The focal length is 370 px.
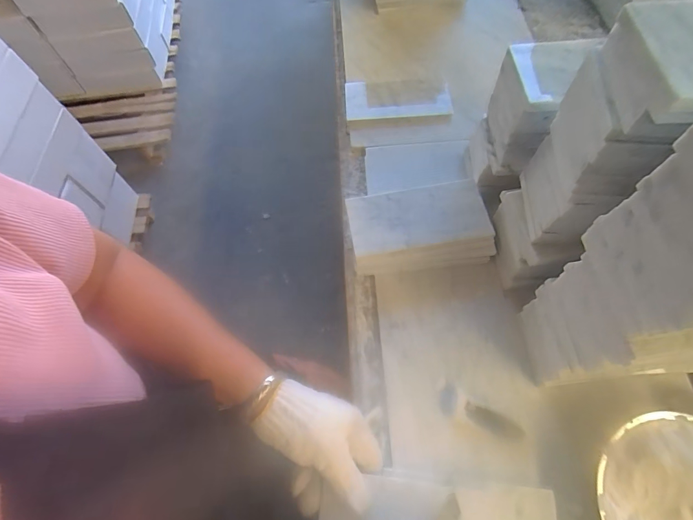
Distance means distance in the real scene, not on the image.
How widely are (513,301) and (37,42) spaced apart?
177.3 cm

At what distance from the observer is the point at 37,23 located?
124.7cm

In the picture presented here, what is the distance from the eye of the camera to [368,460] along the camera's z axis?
1.120 feet

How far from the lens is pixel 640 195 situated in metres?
0.20

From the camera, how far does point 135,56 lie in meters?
1.36

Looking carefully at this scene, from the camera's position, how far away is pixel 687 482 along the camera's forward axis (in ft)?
0.98

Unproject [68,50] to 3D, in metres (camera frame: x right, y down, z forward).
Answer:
(-0.997, -0.749, 1.341)

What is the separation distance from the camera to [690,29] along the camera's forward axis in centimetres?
20.5

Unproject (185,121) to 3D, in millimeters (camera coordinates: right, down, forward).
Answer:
(-691, -596, 1609)

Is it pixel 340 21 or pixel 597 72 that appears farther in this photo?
pixel 340 21

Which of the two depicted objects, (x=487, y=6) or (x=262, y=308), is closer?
(x=487, y=6)

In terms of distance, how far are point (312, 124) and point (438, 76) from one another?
1.19 m

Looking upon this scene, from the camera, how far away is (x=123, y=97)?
1489 millimetres

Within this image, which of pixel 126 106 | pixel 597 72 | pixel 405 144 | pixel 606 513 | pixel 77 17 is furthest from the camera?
pixel 126 106

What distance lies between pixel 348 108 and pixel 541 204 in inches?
12.99

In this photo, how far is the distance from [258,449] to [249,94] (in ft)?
5.82

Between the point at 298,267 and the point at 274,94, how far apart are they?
95.4cm

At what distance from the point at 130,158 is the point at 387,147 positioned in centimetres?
131.0

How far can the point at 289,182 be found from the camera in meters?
1.55

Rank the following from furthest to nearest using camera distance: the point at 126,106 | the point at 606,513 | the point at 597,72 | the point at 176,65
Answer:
the point at 176,65 → the point at 126,106 → the point at 606,513 → the point at 597,72

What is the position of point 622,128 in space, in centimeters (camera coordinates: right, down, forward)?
(16.4, -7.8, 22.2)

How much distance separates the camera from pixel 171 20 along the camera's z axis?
1615 millimetres

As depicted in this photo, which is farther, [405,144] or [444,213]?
[405,144]
